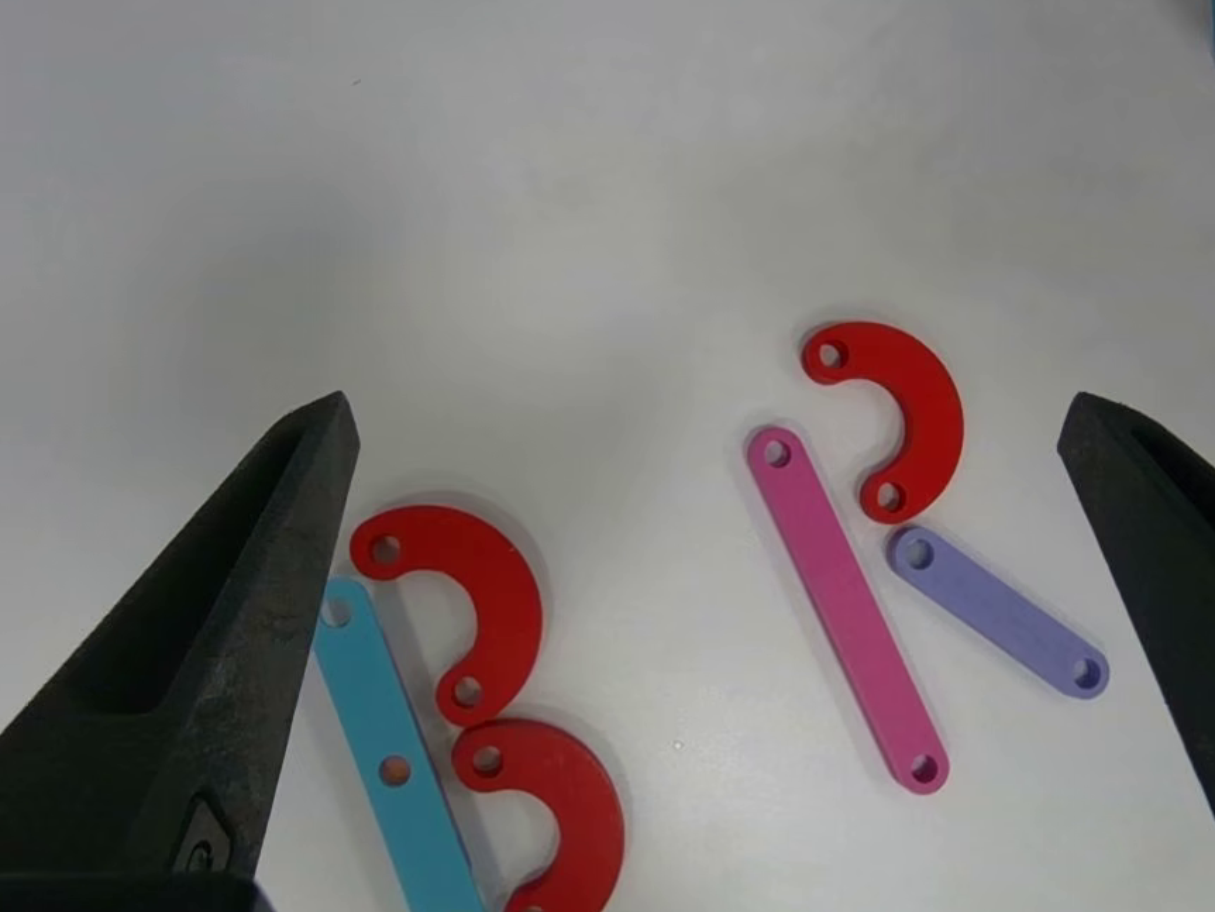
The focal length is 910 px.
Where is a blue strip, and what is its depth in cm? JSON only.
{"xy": [355, 664], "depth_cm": 27.2}
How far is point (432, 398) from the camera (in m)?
0.290
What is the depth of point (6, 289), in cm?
27.9
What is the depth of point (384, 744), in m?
0.271
